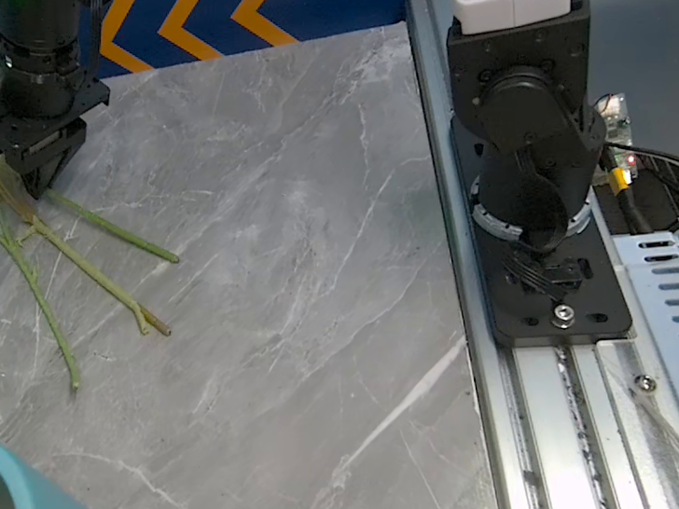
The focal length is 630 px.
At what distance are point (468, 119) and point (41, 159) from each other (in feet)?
0.973

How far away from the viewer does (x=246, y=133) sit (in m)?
0.562

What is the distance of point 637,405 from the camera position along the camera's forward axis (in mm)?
384

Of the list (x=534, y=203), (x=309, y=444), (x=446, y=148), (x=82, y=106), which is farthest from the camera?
(x=446, y=148)

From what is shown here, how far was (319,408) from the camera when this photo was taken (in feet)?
1.268

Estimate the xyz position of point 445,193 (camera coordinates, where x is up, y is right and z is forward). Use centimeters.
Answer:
(3.9, 6.9, 49.6)

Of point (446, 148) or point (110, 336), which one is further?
point (446, 148)

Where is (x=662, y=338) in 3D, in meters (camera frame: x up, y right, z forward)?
(-0.047, 0.171, 0.411)

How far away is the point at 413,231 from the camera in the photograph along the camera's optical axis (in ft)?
1.559

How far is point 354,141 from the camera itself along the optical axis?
542 mm

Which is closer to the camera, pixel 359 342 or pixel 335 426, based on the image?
pixel 335 426

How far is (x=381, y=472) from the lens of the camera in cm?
36.0

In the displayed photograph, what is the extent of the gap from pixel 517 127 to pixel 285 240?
0.174 m

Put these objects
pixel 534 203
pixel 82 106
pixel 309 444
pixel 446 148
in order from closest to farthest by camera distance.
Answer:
pixel 309 444, pixel 534 203, pixel 82 106, pixel 446 148

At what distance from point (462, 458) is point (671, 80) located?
0.334 metres

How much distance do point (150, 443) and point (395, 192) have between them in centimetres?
25.1

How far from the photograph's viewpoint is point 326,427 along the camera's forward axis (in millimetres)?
378

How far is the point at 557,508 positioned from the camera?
0.350m

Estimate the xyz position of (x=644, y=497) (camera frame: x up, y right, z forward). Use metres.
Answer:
(-0.114, 0.143, 0.353)

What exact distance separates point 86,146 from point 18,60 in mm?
154

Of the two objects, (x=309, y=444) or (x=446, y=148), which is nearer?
(x=309, y=444)

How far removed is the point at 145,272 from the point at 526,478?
282 millimetres

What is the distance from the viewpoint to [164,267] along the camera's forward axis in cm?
46.7
